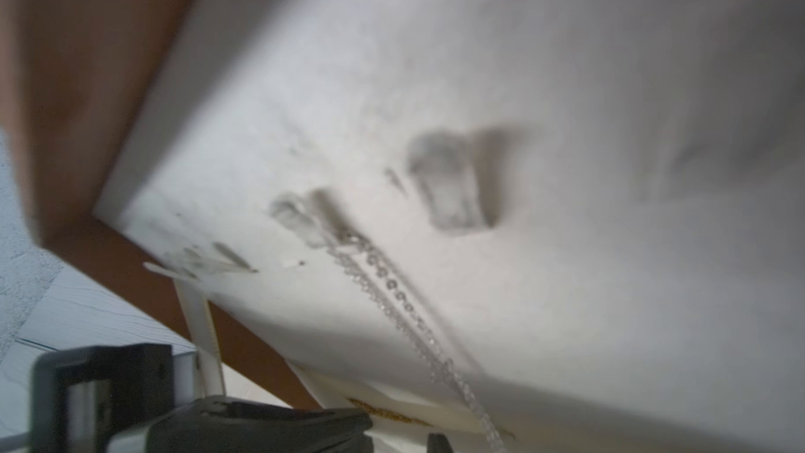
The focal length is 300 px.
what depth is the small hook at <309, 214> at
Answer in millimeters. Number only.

54

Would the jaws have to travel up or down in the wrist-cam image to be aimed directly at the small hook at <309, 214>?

up

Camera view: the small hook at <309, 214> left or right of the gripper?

left

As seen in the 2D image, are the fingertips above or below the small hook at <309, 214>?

below

